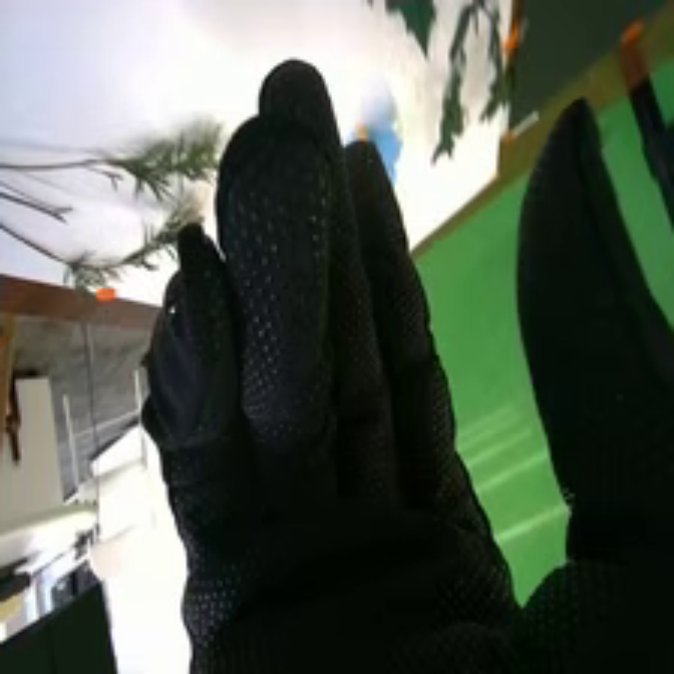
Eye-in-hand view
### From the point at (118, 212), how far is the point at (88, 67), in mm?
68 millimeters

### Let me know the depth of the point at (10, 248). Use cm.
18.7 centimeters

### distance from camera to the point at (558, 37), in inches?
11.0 inches

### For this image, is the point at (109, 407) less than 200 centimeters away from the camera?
Nope

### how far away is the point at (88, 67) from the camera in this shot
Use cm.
14.3 centimeters

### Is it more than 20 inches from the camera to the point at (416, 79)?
Nope

